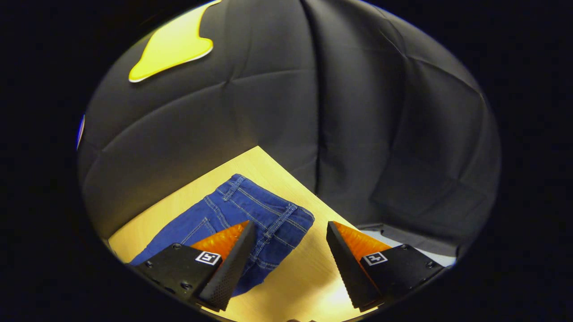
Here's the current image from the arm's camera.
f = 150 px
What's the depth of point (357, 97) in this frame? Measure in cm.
~33.2 centimeters.

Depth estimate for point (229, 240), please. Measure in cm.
~9.7 centimeters.

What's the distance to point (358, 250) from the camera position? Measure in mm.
~76 millimeters.

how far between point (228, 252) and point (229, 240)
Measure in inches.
~0.7 inches.

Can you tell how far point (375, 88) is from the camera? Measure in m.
~0.281 meters.

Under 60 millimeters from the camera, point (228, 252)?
No.

